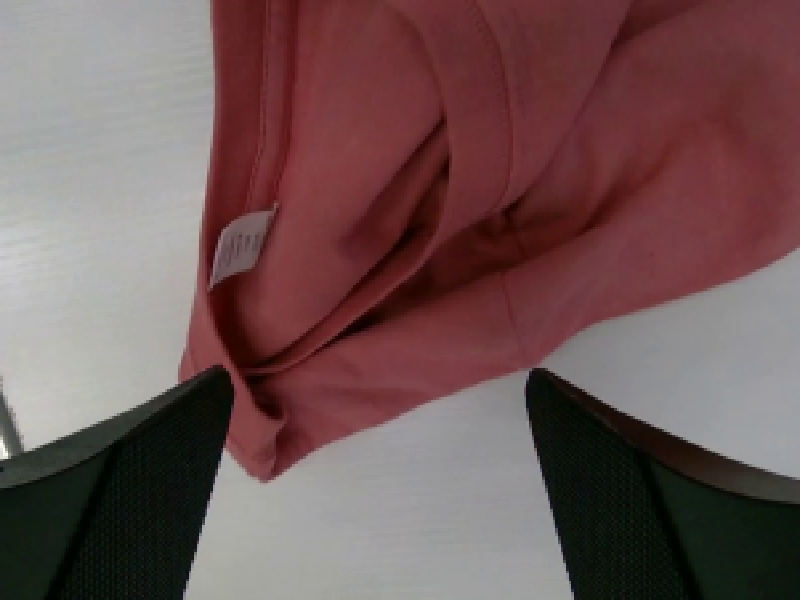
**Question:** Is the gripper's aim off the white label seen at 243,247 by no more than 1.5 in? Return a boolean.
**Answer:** False

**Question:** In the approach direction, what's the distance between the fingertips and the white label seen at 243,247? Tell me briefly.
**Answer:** Approximately 2.3 in.

